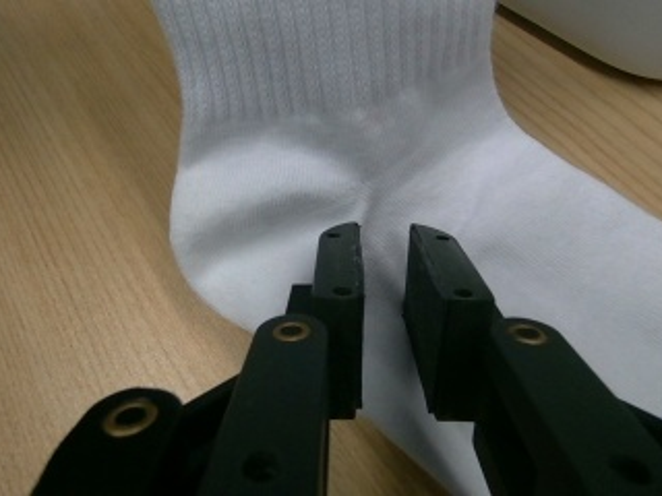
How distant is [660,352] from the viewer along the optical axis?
0.289ft

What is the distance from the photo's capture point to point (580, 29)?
0.138m

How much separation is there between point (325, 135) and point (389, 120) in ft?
0.061

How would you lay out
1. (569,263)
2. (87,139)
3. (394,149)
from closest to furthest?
(569,263), (394,149), (87,139)

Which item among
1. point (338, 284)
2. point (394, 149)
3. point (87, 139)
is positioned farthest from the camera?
point (87, 139)

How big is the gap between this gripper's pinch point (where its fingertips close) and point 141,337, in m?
0.064

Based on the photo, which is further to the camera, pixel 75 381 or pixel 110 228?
pixel 110 228

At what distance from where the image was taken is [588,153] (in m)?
0.130

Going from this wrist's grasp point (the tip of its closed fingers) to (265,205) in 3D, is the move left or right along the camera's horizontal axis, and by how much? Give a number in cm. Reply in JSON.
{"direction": "left", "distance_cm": 2.8}

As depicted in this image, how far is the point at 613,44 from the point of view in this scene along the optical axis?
133 millimetres

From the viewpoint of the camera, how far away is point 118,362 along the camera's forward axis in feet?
0.374

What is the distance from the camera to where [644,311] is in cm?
9.2

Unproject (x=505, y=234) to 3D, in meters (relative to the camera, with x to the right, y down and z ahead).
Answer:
(0.041, -0.003, 0.103)

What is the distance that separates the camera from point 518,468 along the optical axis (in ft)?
0.196

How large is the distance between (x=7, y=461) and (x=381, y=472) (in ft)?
0.281

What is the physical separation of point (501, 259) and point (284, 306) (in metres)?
0.050

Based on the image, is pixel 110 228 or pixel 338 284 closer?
pixel 338 284

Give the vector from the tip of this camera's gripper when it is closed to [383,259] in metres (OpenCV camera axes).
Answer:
(-0.001, -0.004, -0.009)

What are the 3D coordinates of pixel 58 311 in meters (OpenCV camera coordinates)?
(-0.073, 0.017, 0.122)

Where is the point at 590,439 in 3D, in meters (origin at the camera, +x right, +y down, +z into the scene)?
(0.028, 0.021, 0.048)

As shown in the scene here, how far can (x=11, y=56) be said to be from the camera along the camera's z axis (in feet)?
0.571

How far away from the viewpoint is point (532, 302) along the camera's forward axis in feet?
0.315

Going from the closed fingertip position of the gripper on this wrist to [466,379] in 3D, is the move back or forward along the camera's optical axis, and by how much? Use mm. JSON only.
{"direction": "back", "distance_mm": 39}

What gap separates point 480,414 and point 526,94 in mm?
112

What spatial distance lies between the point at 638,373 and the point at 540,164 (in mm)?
56

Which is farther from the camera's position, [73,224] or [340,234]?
[73,224]

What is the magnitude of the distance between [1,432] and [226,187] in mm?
79
